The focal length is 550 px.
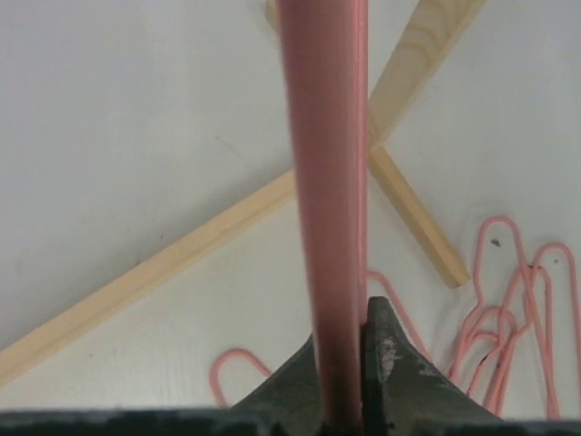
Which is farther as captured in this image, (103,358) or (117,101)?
(117,101)

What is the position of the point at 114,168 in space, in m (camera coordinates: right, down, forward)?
(-0.129, -0.037, 0.430)

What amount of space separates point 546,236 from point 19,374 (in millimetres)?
411

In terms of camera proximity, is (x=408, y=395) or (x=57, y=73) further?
(x=57, y=73)

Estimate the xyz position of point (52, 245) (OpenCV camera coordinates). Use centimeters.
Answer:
(-16.9, 2.0, 41.8)

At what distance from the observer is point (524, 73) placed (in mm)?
459

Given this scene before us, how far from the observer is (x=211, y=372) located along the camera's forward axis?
0.406 metres

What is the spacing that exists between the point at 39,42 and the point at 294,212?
0.757 feet

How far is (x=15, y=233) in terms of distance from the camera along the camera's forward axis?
1.373ft

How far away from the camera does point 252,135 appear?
43.9 cm

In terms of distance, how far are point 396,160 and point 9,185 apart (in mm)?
289

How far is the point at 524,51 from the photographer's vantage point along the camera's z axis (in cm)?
46.3

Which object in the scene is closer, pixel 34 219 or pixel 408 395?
pixel 408 395

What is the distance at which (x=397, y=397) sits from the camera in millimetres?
78

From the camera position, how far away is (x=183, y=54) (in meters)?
0.449

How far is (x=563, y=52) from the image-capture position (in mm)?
465

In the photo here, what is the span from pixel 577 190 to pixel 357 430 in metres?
0.432

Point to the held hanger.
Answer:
[322,121]
